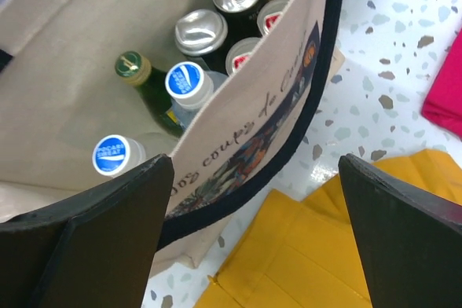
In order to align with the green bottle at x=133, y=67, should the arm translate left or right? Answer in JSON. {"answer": "left"}
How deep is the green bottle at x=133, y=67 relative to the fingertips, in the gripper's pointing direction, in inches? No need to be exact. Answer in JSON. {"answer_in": 5}
